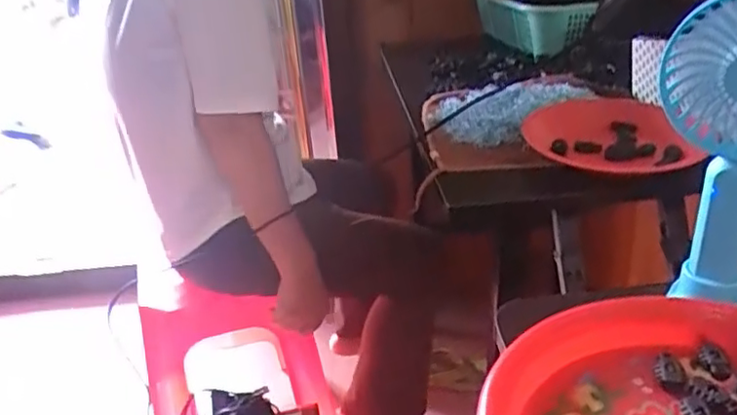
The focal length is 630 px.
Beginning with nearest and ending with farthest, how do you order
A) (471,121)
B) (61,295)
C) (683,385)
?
(683,385) < (471,121) < (61,295)

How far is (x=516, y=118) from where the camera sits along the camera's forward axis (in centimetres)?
77.3

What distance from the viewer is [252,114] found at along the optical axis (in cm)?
84.3

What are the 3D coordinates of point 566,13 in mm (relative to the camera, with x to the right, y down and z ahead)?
(310, -304, 991)

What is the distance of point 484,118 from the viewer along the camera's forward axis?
794 mm

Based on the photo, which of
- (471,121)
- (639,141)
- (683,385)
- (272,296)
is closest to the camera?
(683,385)

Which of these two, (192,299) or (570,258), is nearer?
(570,258)

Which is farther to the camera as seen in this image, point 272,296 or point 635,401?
point 272,296

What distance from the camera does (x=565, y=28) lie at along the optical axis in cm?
102.3

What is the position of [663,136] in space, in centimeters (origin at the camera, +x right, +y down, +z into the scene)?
(33.0, -7.9, 71.1)

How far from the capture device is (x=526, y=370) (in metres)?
0.392

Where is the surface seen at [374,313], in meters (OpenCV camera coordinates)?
(0.012, 0.207, 1.245)

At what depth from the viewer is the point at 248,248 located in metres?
0.930

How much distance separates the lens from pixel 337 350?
59.70 inches

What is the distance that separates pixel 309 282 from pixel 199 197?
0.245 meters

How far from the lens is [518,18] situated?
3.631 ft

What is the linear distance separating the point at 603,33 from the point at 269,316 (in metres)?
0.652

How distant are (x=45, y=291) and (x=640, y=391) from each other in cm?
189.5

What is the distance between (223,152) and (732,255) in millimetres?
671

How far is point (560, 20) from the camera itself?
1008mm

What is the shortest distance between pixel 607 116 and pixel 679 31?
386mm

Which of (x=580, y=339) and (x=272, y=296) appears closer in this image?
(x=580, y=339)

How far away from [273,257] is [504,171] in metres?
0.388
